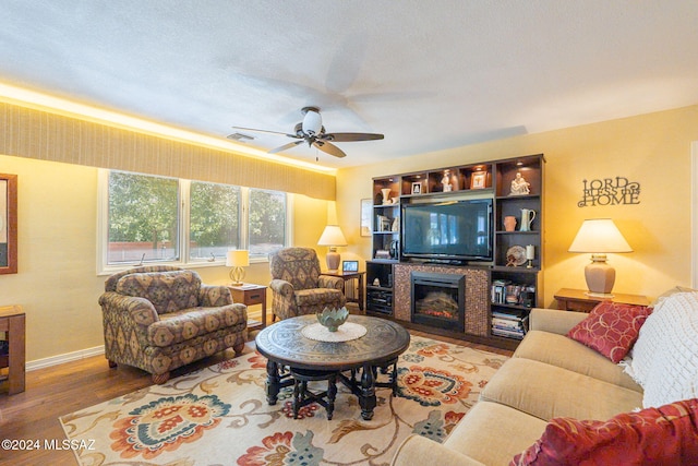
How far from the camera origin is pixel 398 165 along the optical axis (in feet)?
16.4

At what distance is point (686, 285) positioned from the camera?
2.96 meters

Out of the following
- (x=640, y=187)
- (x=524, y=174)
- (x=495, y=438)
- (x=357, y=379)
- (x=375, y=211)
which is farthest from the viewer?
(x=375, y=211)

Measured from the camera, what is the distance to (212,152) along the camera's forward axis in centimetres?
404

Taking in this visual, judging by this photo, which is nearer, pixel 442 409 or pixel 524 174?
pixel 442 409

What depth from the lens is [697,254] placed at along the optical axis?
114 inches

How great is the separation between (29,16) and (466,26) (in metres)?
2.46

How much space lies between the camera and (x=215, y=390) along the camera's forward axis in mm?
2555

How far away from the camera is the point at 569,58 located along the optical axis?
7.13 ft

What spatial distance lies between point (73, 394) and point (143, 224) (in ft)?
6.14

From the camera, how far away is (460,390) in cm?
254

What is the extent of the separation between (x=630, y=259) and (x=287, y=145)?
365cm

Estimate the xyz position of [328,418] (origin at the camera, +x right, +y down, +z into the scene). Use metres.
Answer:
(-0.14, 1.24, 2.13)

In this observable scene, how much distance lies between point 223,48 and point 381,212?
3.40m

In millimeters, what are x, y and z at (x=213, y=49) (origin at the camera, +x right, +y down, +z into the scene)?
(-889, -1199, 2086)

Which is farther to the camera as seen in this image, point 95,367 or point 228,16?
point 95,367

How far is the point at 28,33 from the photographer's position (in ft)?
6.31

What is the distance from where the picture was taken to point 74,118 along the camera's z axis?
301cm

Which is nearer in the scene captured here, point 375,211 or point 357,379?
point 357,379

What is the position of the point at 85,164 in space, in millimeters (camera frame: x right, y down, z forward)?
(-2522, -658, 3051)

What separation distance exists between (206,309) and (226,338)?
1.26 ft

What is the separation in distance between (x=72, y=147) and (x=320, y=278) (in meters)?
3.12

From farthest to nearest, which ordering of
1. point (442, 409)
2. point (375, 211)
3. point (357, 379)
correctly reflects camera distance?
point (375, 211) > point (357, 379) > point (442, 409)
